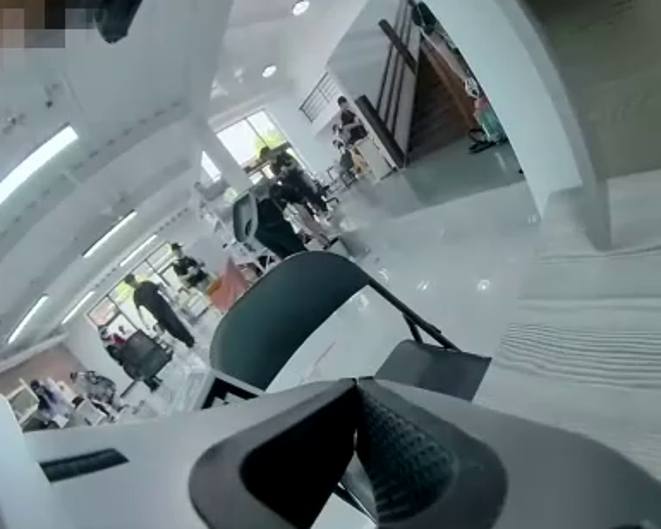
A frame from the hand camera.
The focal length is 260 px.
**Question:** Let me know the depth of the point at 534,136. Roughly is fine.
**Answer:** about 0.2m

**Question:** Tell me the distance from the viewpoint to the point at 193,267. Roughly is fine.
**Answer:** about 3.8m

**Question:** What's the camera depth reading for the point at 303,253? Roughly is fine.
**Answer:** about 0.7m

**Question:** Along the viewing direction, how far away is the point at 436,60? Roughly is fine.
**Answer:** about 2.4m

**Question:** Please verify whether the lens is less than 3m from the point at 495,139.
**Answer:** yes

